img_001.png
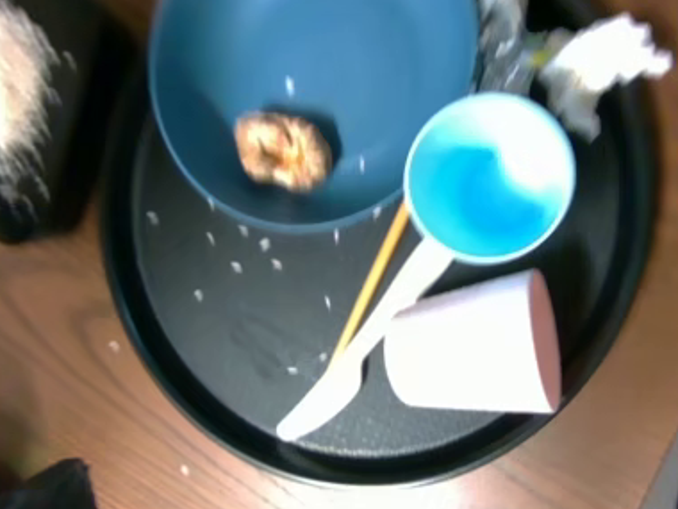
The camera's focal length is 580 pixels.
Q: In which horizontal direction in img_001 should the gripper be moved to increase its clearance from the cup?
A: left
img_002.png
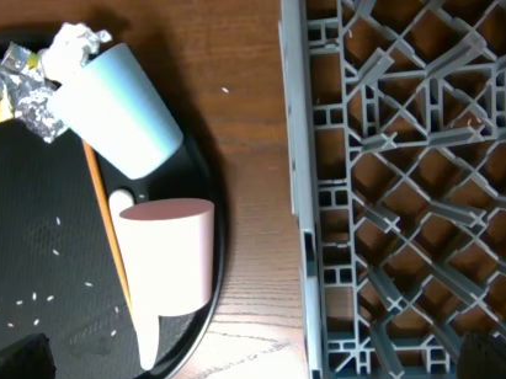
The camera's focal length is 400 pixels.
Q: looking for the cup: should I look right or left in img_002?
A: left
